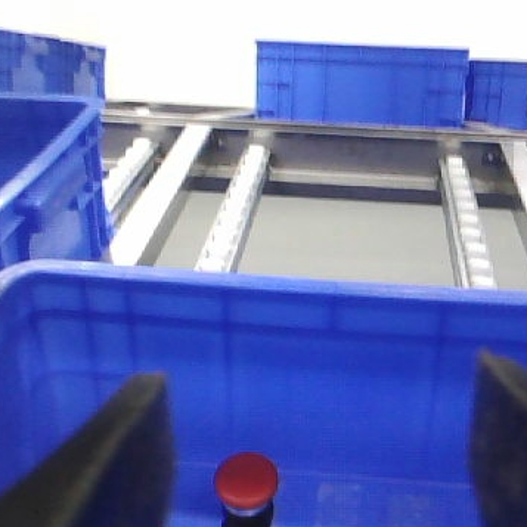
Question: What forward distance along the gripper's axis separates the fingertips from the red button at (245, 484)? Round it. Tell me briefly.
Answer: Estimated 25 centimeters.

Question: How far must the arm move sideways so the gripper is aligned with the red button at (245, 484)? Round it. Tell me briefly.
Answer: Roughly 4 centimeters left for the red button at (245, 484).

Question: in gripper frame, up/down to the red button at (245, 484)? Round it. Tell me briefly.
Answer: I'd say 23 centimeters down.

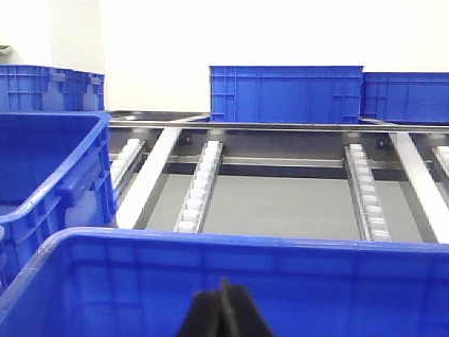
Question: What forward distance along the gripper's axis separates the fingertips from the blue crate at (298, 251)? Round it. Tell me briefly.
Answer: Estimated 32 centimeters.

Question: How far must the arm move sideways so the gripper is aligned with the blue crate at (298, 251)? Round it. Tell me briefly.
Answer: Roughly 7 centimeters right for the blue crate at (298, 251).

